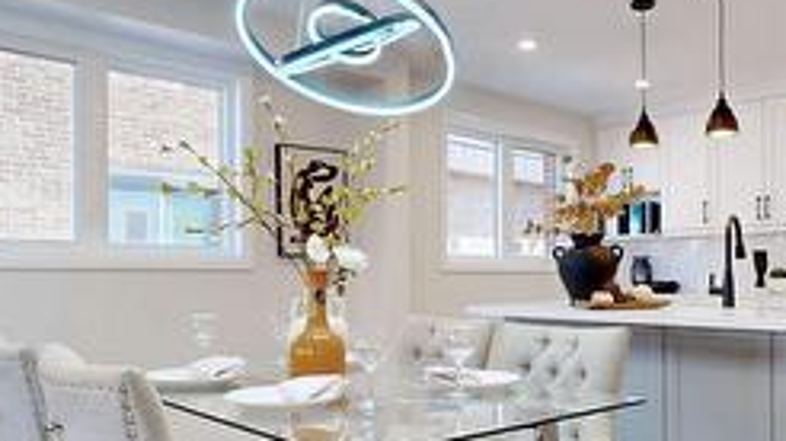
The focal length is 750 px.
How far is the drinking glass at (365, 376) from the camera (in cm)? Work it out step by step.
Edge pixels: (365, 337), (365, 412)
Physical size: about 23.4 cm
Size in the image = 412 - 337 = 75 px
Depth = focal length * physical size / size in the image = 750 * 23.4 / 75 = 234.0 cm
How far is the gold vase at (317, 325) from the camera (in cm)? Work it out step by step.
Edge pixels: (311, 265), (317, 376)
Physical size: about 32.9 cm
Size in the image = sqrt((317 - 311)^2 + (376 - 265)^2) = 111 px
Depth = focal length * physical size / size in the image = 750 * 32.9 / 111 = 222.3 cm
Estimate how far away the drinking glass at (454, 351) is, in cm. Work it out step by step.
Edge pixels: (462, 324), (452, 386)
Physical size: about 20.3 cm
Size in the image = sqrt((462 - 452)^2 + (386 - 324)^2) = 63 px
Depth = focal length * physical size / size in the image = 750 * 20.3 / 63 = 241.7 cm
